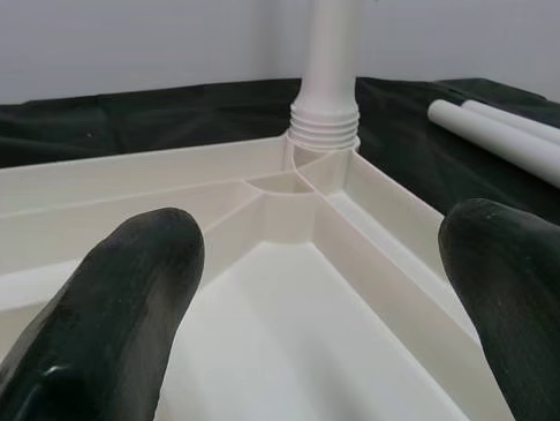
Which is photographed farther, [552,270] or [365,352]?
[365,352]

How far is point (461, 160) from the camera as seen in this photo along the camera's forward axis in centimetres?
40.8

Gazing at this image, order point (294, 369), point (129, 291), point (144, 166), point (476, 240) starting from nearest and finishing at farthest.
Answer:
point (129, 291) → point (476, 240) → point (294, 369) → point (144, 166)

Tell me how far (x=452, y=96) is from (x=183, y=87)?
323 mm

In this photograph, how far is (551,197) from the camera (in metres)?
0.352

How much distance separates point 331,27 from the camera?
30.9 cm

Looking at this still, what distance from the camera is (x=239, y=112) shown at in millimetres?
456

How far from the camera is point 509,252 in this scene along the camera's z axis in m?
0.076

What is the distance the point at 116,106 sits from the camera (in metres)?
0.462

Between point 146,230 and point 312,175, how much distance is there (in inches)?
9.41

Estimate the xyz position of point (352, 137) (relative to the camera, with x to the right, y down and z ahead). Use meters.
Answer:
(0.052, -0.053, 0.340)

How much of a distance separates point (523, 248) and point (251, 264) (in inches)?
7.20

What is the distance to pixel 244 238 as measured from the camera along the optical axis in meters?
0.254

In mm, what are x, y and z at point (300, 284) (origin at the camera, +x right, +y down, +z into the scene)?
(10, 37, 237)

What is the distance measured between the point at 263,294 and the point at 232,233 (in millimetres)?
40

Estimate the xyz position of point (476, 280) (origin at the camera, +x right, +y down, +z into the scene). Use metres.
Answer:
(0.037, 0.013, 0.087)

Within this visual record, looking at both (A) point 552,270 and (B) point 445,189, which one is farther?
(B) point 445,189

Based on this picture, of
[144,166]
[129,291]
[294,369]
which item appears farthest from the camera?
[144,166]

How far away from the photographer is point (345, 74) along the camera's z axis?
0.325m

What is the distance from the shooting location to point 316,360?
0.197 metres

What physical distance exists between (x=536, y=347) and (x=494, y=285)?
0.52 inches

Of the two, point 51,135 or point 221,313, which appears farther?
point 51,135

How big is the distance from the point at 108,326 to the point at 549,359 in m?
0.061
